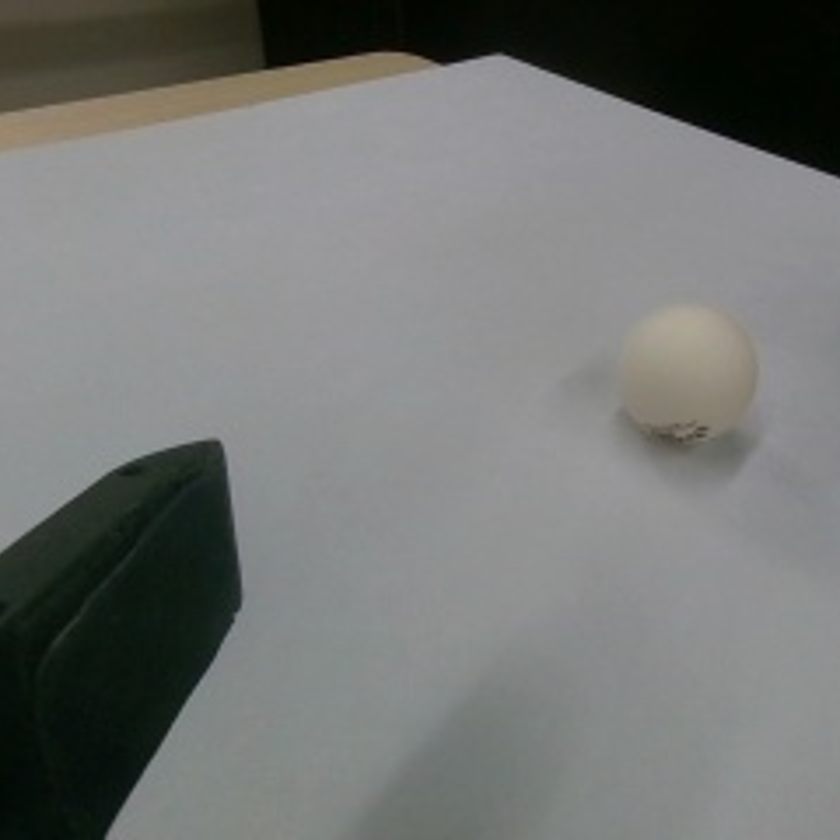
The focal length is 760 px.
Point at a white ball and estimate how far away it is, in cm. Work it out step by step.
Pixel: (687, 369)
Opposite edges: (621, 374), (757, 374)
Span in pixels = 757 - 621 = 136 px
Actual span ≈ 3.8 cm
Depth = focal length · actual span / span in pixels = 760 · 3.8 / 136 = 21.2 cm
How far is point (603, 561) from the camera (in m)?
0.19
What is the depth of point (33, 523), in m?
0.18
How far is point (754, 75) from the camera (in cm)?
81.2
